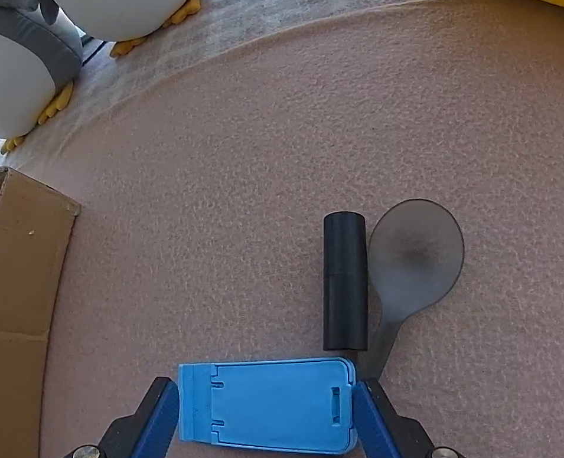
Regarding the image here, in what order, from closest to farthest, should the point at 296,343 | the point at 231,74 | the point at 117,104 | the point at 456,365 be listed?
1. the point at 456,365
2. the point at 296,343
3. the point at 231,74
4. the point at 117,104

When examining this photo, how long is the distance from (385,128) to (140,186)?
14.5 centimetres

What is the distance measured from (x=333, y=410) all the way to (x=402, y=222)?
76mm

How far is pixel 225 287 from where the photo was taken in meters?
0.162

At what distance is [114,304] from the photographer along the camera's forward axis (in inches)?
7.38

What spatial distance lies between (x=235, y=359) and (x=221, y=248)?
53 millimetres

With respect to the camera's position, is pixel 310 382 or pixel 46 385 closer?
pixel 310 382

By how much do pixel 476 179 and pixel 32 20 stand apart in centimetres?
40.5

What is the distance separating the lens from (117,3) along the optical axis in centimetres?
24.8

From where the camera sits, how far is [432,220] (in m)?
0.135

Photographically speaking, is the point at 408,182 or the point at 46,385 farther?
the point at 46,385

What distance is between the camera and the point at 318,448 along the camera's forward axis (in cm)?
10.7

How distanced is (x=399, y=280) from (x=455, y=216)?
0.035 m

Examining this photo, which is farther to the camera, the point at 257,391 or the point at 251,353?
the point at 251,353

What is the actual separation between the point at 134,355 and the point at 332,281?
11.2cm

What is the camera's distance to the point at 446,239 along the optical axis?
13.1cm

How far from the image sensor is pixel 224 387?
0.429ft

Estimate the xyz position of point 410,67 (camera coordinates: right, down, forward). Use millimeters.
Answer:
(66, -86, 169)

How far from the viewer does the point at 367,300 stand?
12.9 cm

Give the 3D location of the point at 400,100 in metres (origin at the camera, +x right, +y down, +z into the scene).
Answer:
(0.057, -0.064, 0.163)

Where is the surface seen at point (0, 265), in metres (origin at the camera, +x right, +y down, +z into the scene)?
(-0.167, 0.014, 0.171)

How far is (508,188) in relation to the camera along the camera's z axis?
12.8 centimetres

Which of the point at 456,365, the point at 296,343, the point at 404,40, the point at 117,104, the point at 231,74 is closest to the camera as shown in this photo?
the point at 456,365
